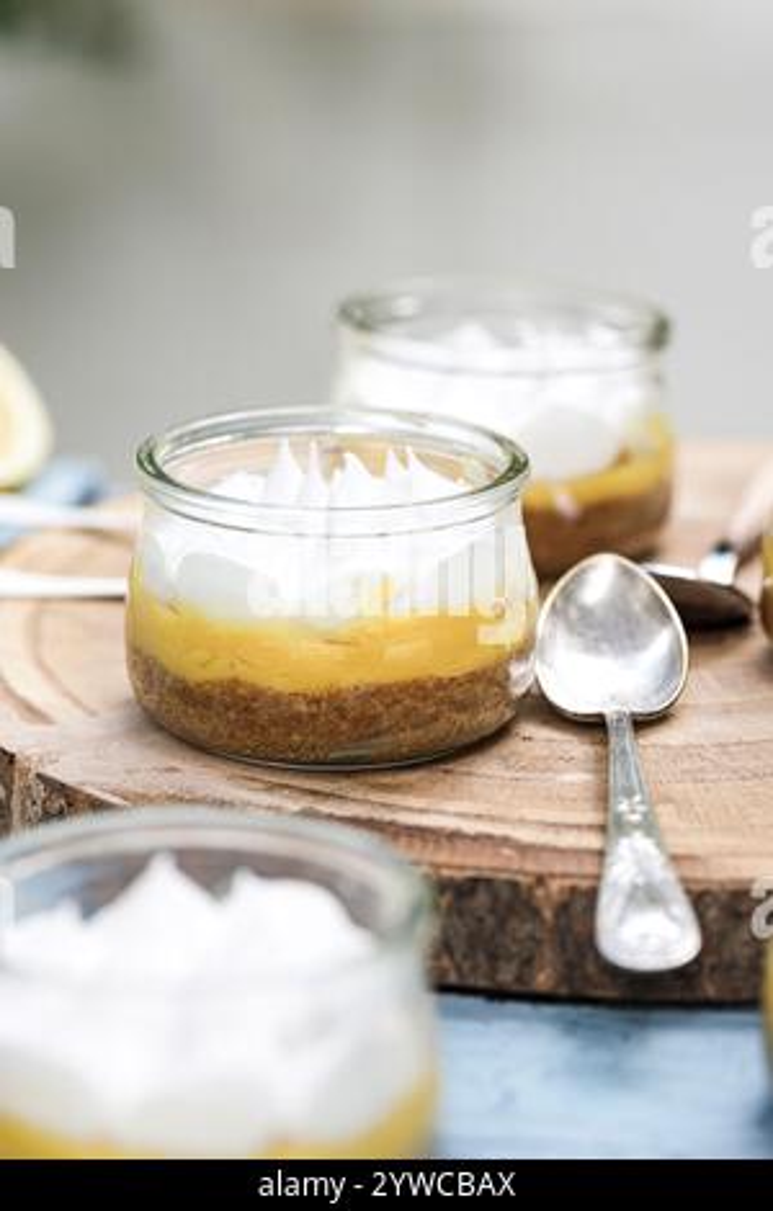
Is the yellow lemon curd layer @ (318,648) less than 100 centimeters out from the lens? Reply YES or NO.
YES

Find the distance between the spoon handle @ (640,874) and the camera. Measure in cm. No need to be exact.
60 centimeters

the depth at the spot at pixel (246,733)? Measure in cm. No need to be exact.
66 centimeters

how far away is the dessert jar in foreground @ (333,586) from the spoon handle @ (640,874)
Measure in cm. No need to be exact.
9 centimeters

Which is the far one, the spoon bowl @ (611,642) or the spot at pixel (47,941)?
the spoon bowl @ (611,642)

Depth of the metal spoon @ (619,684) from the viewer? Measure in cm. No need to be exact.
70 centimeters

